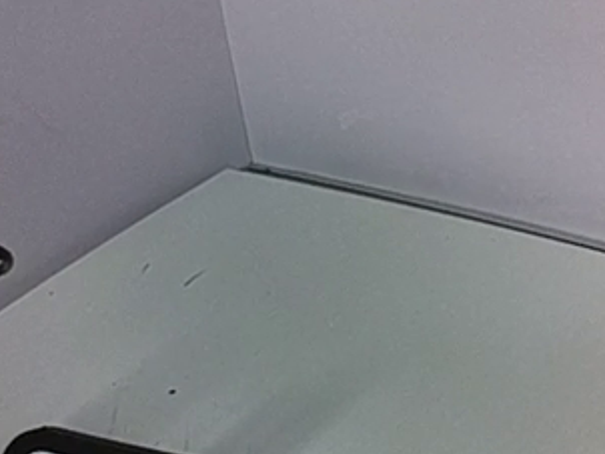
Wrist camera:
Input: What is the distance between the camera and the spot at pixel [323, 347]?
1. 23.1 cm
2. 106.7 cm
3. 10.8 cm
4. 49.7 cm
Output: 4.
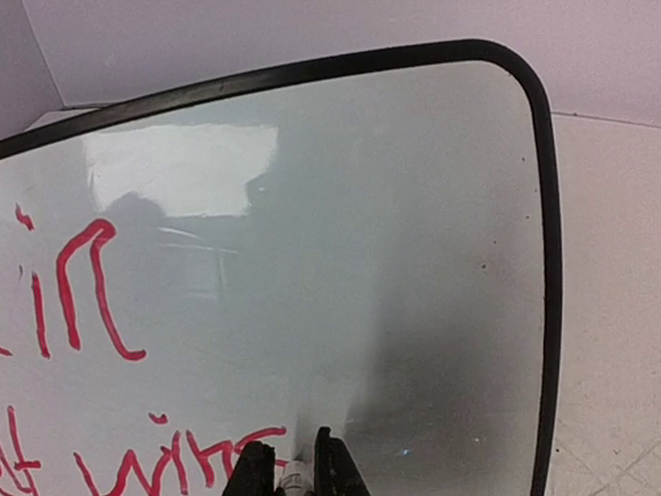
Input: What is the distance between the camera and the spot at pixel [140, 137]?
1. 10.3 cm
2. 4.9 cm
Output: 1.
